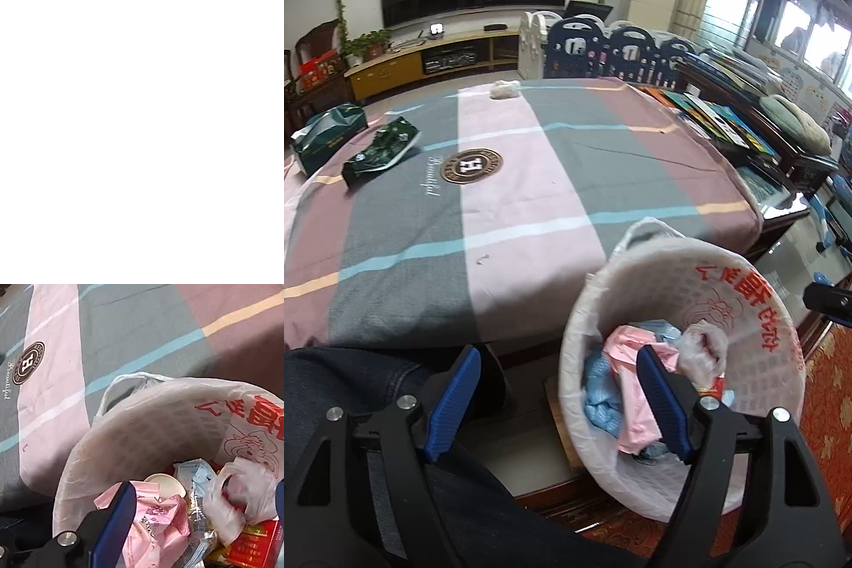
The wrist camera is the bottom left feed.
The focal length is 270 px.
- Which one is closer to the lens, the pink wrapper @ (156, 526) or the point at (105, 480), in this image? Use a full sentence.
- Looking at the pink wrapper @ (156, 526) and the point at (105, 480), what sits nearer the lens is the pink wrapper @ (156, 526).
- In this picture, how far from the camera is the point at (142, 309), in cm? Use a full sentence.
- The camera is separated from the point at (142, 309) by 32.9 cm.
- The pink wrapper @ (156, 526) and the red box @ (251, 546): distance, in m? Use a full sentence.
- distance from the pink wrapper @ (156, 526) to the red box @ (251, 546) is roughly 0.110 m
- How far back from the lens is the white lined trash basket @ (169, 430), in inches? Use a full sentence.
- The white lined trash basket @ (169, 430) appears at a camera distance of 11.4 in.
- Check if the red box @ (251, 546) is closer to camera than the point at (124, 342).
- Yep
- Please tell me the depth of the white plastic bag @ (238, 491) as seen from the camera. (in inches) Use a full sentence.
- The white plastic bag @ (238, 491) lies at roughly 10.0 in from the camera.
